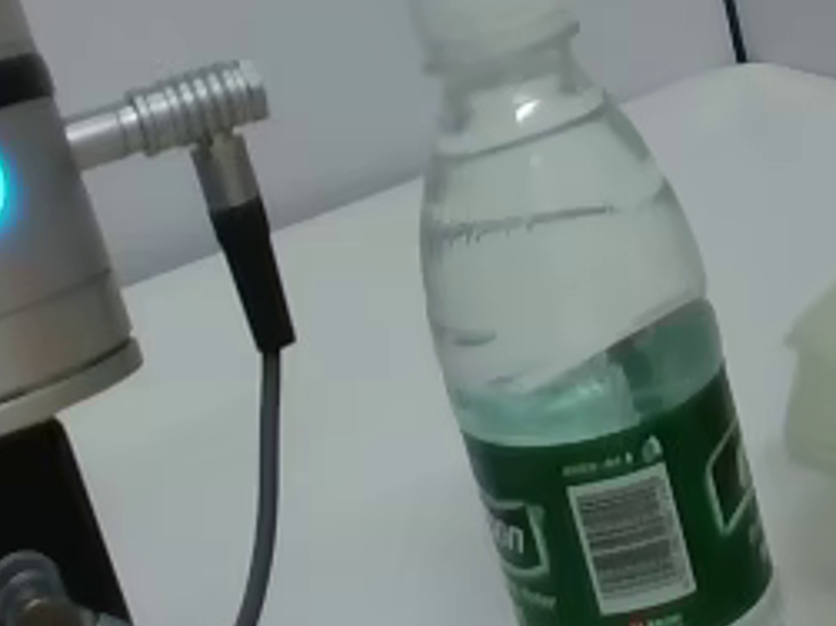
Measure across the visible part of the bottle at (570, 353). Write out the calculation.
Real span ≈ 5.9 cm
Opposite edges: (443, 386), (714, 316)
Span in the image = sqrt((714 - 443)^2 + (386 - 316)^2) = 280 px
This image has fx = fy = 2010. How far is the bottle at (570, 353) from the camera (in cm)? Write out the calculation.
Distance from the camera = focal length * real span / span in the image = 2010 * 5.9 / 280 = 42.4 cm
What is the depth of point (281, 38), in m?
0.891
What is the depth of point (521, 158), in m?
0.403
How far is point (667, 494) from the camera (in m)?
0.416
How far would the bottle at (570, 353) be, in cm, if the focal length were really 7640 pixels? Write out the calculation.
Distance from the camera = focal length * real span / span in the image = 7640 * 5.9 / 280 = 161.0 cm
